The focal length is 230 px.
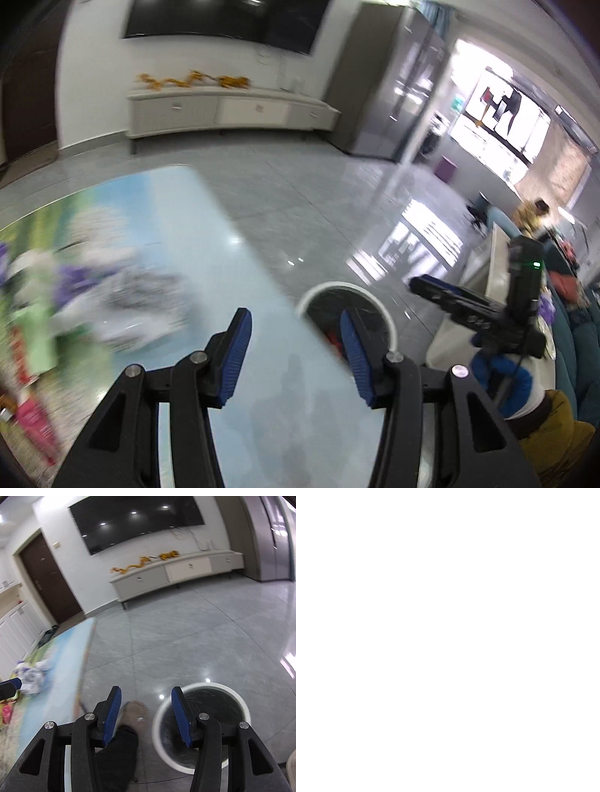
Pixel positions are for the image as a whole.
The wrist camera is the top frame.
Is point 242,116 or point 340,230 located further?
point 242,116

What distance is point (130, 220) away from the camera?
9.84 inches

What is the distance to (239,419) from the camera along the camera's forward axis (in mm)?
152

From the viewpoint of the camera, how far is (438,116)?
8.053ft

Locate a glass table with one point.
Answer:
(232,271)

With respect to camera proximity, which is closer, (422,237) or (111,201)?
(111,201)

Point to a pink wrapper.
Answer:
(30, 420)

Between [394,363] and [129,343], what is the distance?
0.611 feet

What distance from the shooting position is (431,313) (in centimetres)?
99.6

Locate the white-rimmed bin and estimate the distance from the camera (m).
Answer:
(379,304), 0.554 m

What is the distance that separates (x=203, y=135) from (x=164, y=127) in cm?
41.7

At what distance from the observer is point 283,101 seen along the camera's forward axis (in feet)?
5.101

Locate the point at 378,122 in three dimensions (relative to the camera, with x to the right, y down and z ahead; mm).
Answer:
(805, -1282, 1897)

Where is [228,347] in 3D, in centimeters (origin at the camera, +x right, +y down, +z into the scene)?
(-2.7, 3.7, 8.2)

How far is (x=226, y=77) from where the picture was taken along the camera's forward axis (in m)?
1.276

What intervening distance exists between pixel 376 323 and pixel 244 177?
1.081 metres

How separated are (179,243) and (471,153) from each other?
4.246m

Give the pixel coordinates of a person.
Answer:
[532,214]

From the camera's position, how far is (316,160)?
5.765ft

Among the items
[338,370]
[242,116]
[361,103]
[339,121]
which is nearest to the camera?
[338,370]

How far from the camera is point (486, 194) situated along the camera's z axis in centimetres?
269.9
